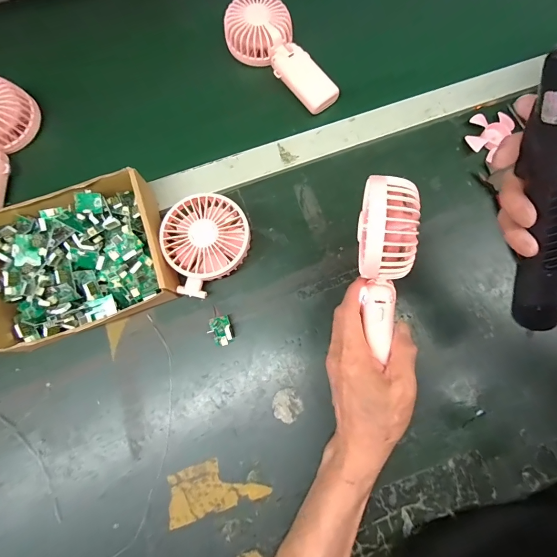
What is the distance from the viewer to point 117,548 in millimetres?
354

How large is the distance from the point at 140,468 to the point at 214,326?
146 mm

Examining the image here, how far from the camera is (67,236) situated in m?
0.364

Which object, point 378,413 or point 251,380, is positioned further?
point 251,380

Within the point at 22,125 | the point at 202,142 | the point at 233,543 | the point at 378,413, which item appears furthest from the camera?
the point at 202,142

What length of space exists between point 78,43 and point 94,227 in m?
0.294

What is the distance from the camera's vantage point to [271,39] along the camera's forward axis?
1.357 feet

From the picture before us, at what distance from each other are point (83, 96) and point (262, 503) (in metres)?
0.528

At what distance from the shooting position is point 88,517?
1.183 ft

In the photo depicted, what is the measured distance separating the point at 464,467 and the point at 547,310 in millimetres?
185

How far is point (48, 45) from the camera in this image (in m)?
0.453

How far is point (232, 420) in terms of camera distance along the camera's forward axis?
0.370 meters

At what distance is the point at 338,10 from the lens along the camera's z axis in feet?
1.939

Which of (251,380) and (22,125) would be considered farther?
(22,125)

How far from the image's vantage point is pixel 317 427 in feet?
1.185

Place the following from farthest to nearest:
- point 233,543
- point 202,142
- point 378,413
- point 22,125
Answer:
point 202,142 → point 22,125 → point 233,543 → point 378,413

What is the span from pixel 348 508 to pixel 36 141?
526 mm

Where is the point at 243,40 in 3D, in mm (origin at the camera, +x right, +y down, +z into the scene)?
(-44, -303, 416)

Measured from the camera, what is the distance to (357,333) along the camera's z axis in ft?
0.984

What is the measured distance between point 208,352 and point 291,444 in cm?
12.1

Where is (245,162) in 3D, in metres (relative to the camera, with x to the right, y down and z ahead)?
(-0.039, -0.143, 0.414)

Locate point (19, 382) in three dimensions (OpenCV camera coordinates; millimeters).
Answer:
(-256, 100, 384)
